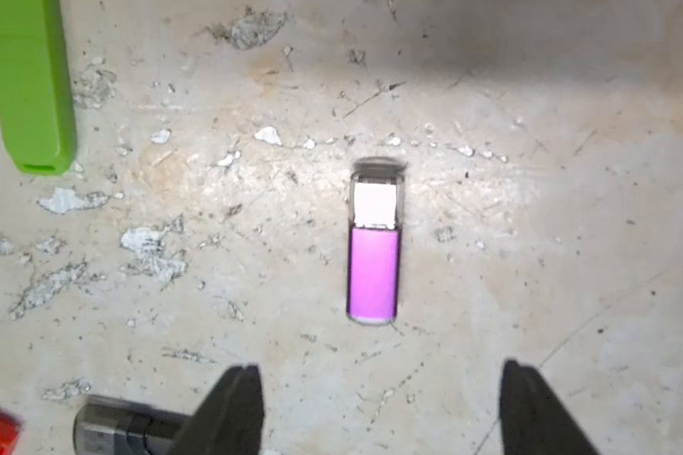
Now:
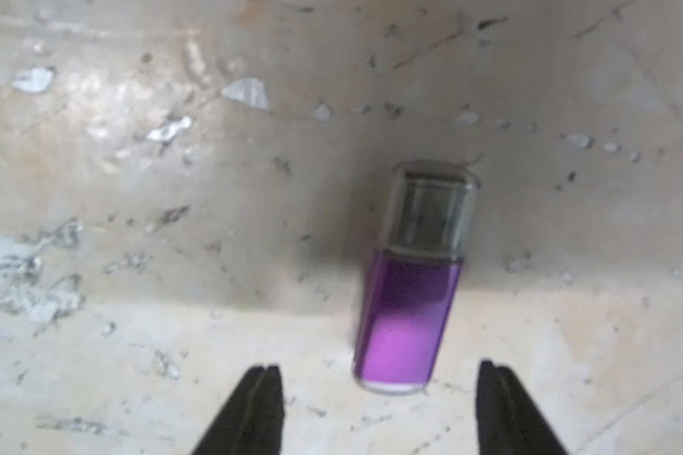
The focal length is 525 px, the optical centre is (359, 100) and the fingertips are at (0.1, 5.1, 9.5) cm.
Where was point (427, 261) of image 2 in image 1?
[379, 233]
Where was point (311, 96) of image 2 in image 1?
[303, 134]
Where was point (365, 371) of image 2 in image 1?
[353, 314]
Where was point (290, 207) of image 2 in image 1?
[298, 202]
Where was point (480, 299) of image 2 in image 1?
[424, 262]
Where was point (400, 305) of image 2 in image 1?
[368, 265]
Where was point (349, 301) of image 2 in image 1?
[340, 265]
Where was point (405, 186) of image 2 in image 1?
[361, 186]
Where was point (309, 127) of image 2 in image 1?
[304, 152]
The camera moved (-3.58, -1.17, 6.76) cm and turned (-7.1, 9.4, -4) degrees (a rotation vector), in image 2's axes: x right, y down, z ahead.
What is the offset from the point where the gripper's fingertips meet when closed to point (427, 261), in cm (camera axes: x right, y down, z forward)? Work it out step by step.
Match in image 1: (379, 233)
Lens distortion: small
With the camera's turn undone = (379, 233) rotated by (7.1, -9.4, 4) degrees = (286, 164)
Shift in x = 286 − 427 = -141 px
Pixels from centre = 286 − 359 = -73 px
Depth = (focal length × move right − pixels from centre × move ahead) ÷ shift = (525 × (-3.58) − (-73) × 6.76) ÷ (-141) = (-1879.5 − (-493.48)) ÷ (-141) = -1386.02 ÷ (-141) = 9.8 cm
Right of the camera ≈ 1.3 cm
Down from the camera ≈ 2.8 cm
Offset = (right, down, depth) − fingertips = (1.3, 2.8, 9.8) − (0.1, 5.1, 9.5) = (1.2, -2.3, 0.3) cm
If I closed now, would that point be between the fingertips? no
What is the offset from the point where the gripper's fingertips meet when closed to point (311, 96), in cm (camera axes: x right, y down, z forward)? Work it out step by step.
Match in image 1: (303, 134)
Lens distortion: small
With the camera's turn undone = (303, 134) rotated by (7.1, -9.4, 4) degrees = (213, 62)
Shift in x = 213 − 311 = -98 px
Pixels from centre = 213 − 359 = -146 px
Depth = (focal length × move right − pixels from centre × move ahead) ÷ shift = (525 × (-3.58) − (-146) × 6.76) ÷ (-98) = (-1879.5 − (-986.96)) ÷ (-98) = -892.54 ÷ (-98) = 9.1 cm
Right of the camera = (x − centre x) × depth ÷ focal length = (311 − 359) × 9.1 ÷ 525 = -0.8 cm
Down from the camera = (y − centre y) × depth ÷ focal length = (96 − 100) × 9.1 ÷ 525 = -0.1 cm
Offset = (right, down, depth) − fingertips = (-0.8, -0.1, 9.1) − (0.1, 5.1, 9.5) = (-0.9, -5.2, -0.4) cm
If I closed now, would that point be between the fingertips? no
